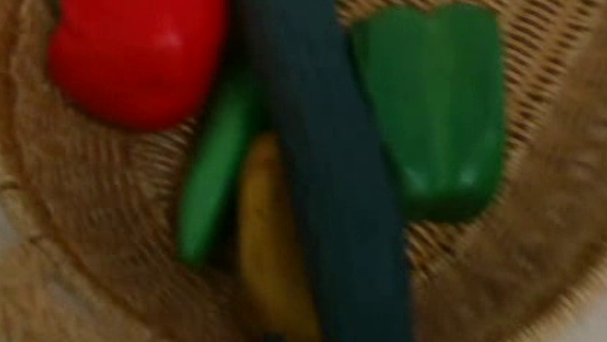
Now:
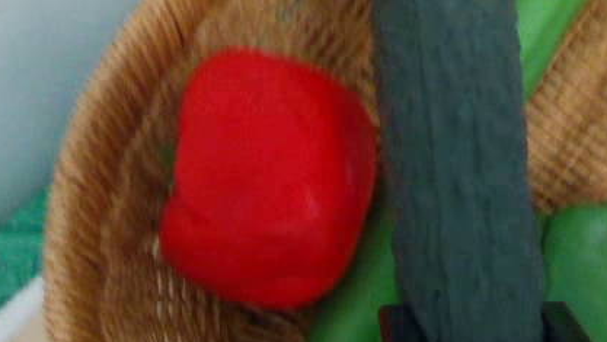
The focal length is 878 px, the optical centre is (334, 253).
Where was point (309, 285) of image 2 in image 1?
[185, 95]
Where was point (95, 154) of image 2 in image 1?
out of view
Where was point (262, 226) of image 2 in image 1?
[142, 38]
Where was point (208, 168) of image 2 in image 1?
out of view
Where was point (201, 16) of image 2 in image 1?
out of view
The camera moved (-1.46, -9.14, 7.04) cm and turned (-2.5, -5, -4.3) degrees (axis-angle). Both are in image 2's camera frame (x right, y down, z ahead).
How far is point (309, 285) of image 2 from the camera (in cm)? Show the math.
Match in image 1: (185, 95)
Lens distortion: small
Corrected for the turn = (185, 95) rotated by (2.5, 5, 4.3) degrees = (275, 49)
Parallax in y = 49 - 285 = -236 px
Pixels from centre = 49 - 253 = -204 px
Depth = (focal length × move down - pixels from centre × move ahead) / parallax = (878 × (-9.14) - (-204) × 7.04) / (-236) = (-8024.92 - (-1436.16)) / (-236) = -6588.76 / (-236) = 27.9 cm
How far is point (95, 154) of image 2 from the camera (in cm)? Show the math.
Match in image 1: out of view, so can't triangulate
Estimated depth ≈ 26.8 cm
